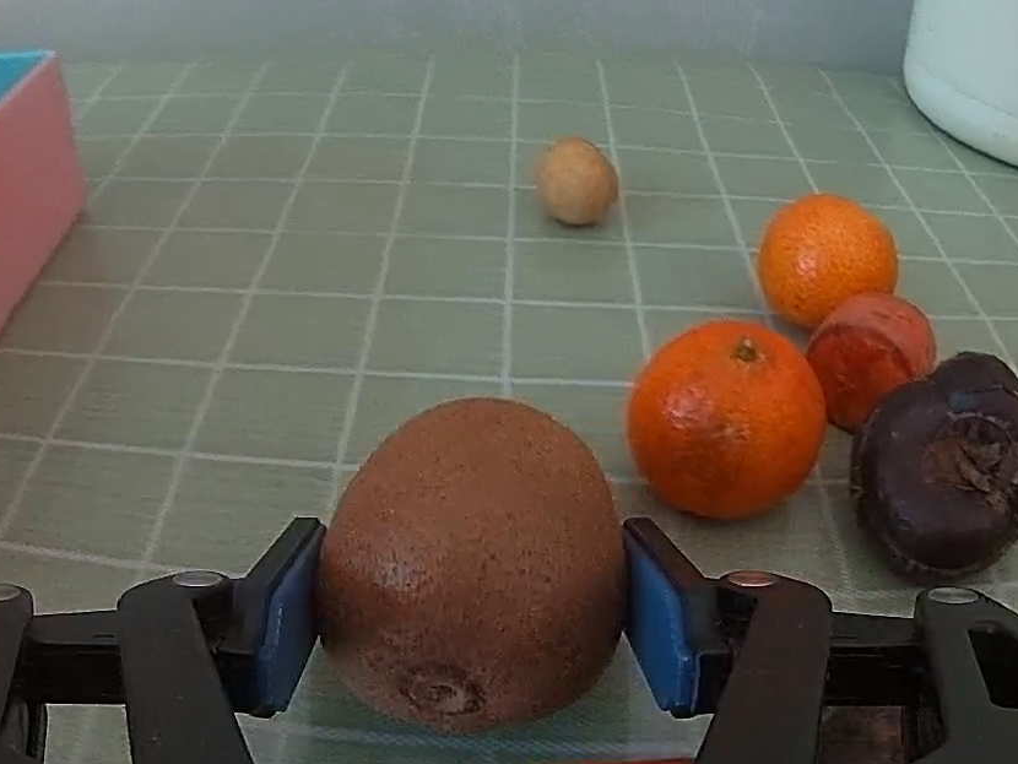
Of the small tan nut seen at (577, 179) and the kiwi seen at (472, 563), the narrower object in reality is the small tan nut.
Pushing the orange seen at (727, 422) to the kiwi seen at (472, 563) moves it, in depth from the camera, closer
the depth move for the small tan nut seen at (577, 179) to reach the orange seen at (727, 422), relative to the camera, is closer
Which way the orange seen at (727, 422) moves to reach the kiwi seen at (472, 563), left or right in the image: left.
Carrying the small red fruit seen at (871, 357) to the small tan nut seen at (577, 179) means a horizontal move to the left in the frame.
